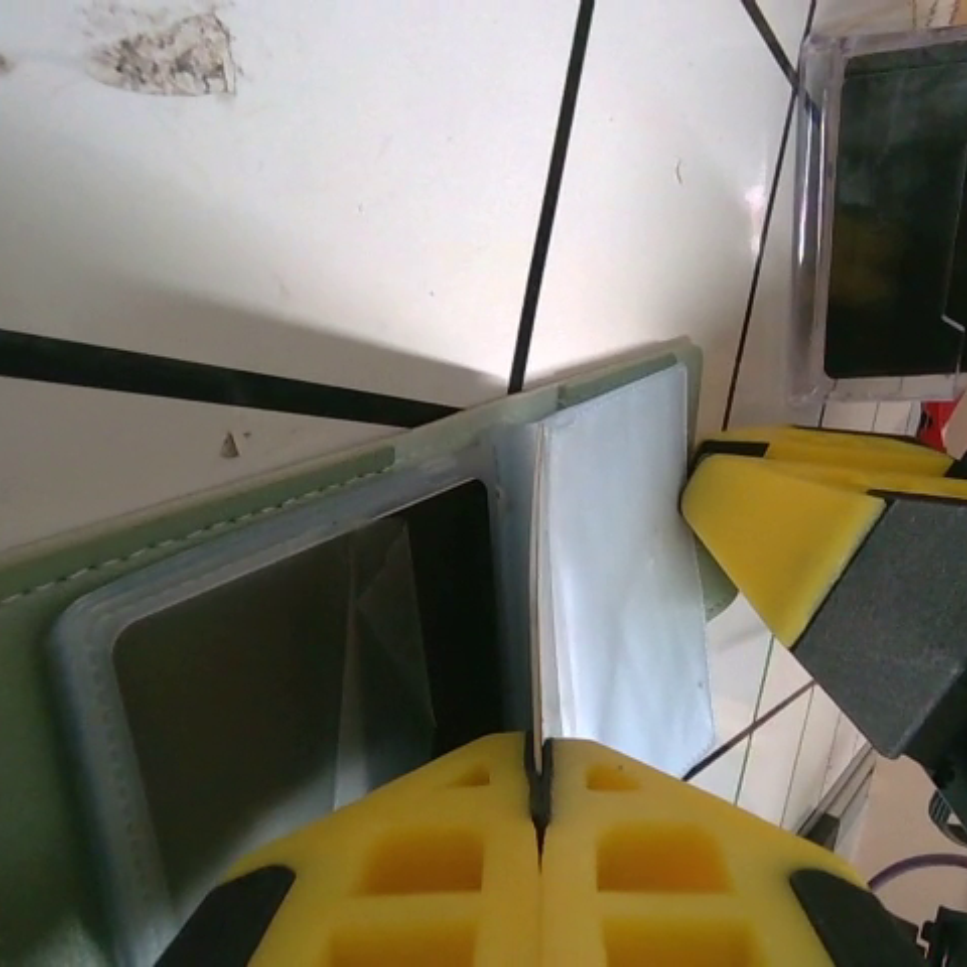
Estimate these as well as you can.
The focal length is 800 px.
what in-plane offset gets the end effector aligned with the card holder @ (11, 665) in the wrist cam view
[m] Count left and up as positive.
[+0.049, +0.025]
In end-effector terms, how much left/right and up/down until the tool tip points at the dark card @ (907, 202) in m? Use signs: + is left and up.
[-0.102, +0.046]
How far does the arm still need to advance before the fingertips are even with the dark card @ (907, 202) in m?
0.162
